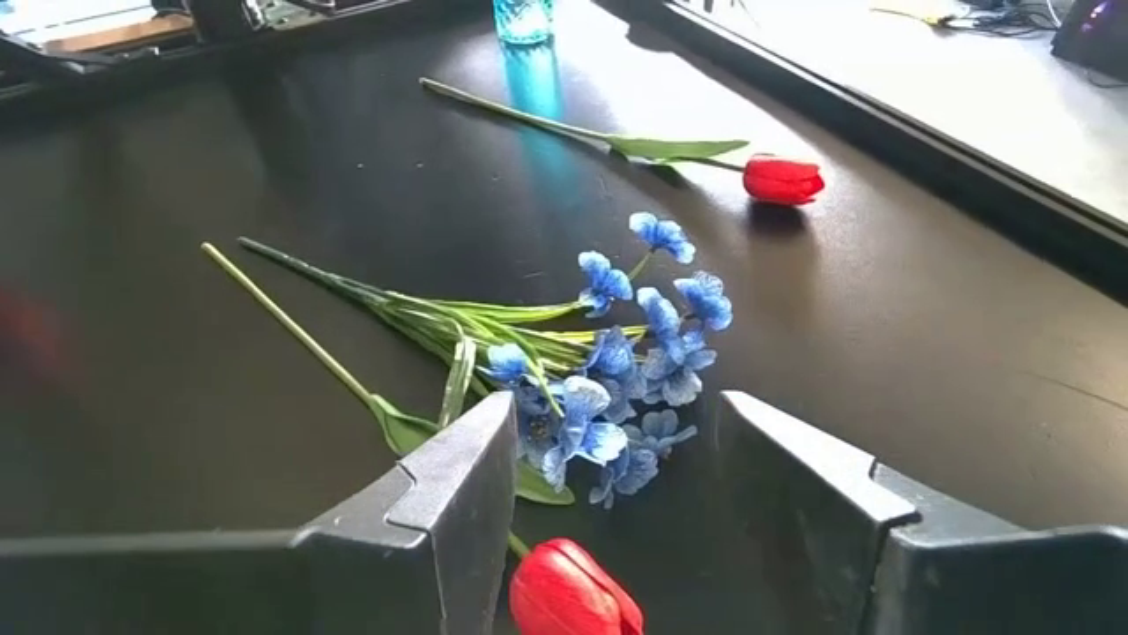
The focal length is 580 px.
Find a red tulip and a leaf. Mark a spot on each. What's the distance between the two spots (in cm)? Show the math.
Red tulip: at (781, 182), depth ≈ 34.2 cm
Leaf: at (647, 149), depth ≈ 39.0 cm
Offset across the image ≈ 8.1 cm
Depth offset = 39.0 - 34.2 = 4.8 cm
Straight-line distance = √(offset across the image² + depth offset²) = √(8.1² + 4.8²) = 9.4 cm
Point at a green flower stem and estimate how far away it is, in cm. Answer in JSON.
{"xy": [432, 85], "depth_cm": 48.3}
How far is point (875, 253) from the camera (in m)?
0.331
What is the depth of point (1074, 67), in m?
2.248
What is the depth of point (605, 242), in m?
0.345
